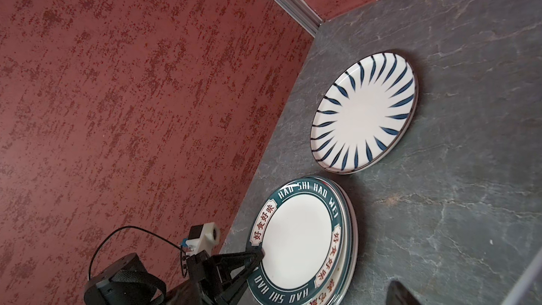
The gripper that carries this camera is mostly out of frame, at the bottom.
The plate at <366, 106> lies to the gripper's right.
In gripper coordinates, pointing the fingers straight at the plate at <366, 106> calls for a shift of 0.13 m right and 0.03 m down.
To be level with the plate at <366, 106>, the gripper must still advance 0.33 m.
